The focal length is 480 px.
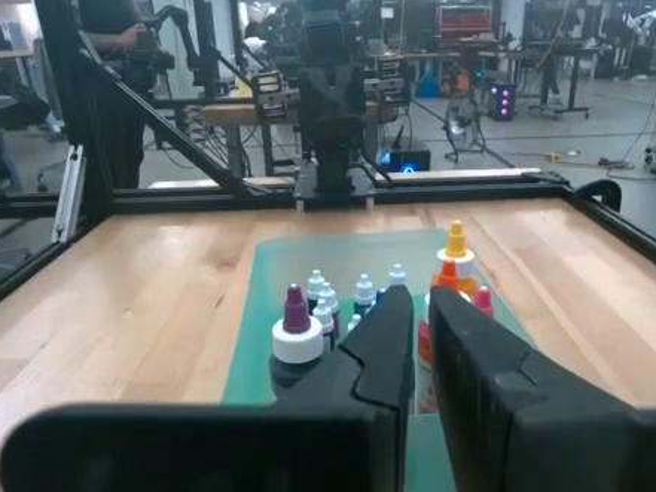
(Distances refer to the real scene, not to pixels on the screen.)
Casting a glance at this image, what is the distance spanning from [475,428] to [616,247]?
60.2 cm

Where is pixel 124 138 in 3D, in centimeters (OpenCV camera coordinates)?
(-30.7, -16.3, 75.7)

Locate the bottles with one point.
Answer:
(449, 278)

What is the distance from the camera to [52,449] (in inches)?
1.48

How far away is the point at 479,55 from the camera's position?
4.00 metres

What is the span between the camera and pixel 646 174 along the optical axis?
3508mm

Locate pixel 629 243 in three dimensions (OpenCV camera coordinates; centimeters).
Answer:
(37.7, -0.4, 56.8)

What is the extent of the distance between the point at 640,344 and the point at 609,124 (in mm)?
4646

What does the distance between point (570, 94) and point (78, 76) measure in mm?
4541

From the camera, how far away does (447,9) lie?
3.86m

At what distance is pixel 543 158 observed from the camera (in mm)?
3544

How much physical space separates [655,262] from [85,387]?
58.8 cm

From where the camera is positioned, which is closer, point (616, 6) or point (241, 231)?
point (241, 231)

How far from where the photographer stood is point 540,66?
13.448ft

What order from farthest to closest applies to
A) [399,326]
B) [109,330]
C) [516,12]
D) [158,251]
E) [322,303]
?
1. [516,12]
2. [158,251]
3. [109,330]
4. [322,303]
5. [399,326]

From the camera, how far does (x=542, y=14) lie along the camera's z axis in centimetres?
396.7

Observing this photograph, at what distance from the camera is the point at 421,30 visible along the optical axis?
3.88 meters

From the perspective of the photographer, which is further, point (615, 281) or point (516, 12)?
point (516, 12)
